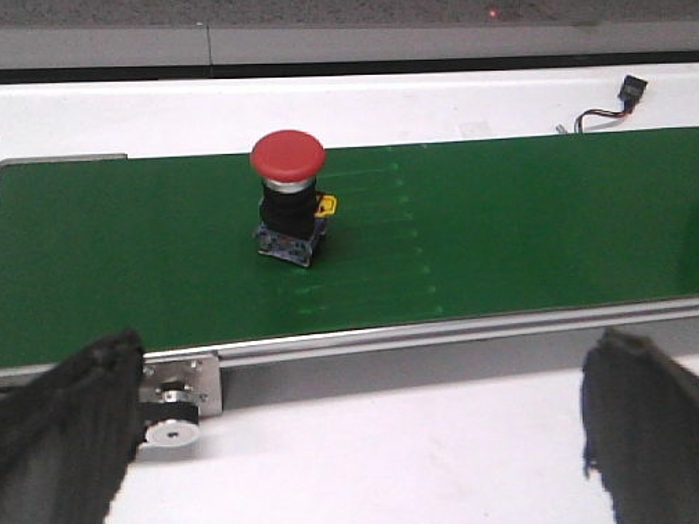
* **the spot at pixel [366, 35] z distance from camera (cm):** 60.0
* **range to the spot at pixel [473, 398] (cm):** 42.8
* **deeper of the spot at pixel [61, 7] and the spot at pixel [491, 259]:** spot at pixel [61, 7]
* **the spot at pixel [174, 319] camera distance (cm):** 36.7
